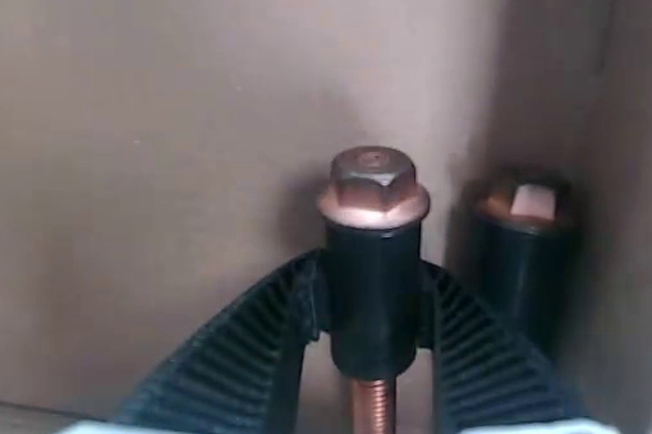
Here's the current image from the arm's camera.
Jaw opening for the black sleeve, in millimeters?
=> roughly 20 mm
Is the cardboard box nearer the camera than the copper bolt, or is it the reverse?
=> the copper bolt
Find the distance between the black sleeve and the camera. [millimeters]
=> roughly 120 mm
How far apart are the cardboard box at x=164, y=75 and the black sleeve at x=373, y=312 in real space, point to point, in millimeters?
=> roughly 72 mm
